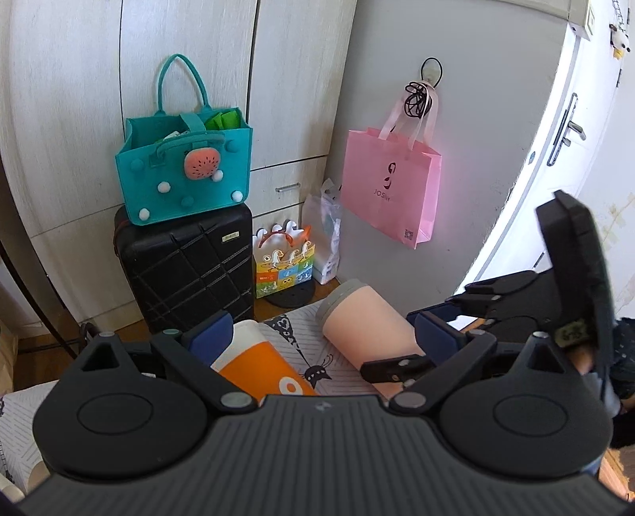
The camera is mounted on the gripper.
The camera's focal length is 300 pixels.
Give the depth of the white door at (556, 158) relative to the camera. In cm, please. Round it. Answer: 59 centimeters or so.
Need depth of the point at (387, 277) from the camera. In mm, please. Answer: I'd say 1001 millimeters.
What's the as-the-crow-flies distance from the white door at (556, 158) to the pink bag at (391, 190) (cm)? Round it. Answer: Approximately 50 centimeters.
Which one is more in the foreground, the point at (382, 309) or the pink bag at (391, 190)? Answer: It looks like the point at (382, 309) is nearer.
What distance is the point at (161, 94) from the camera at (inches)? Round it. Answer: Approximately 21 inches.
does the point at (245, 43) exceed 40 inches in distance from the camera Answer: No
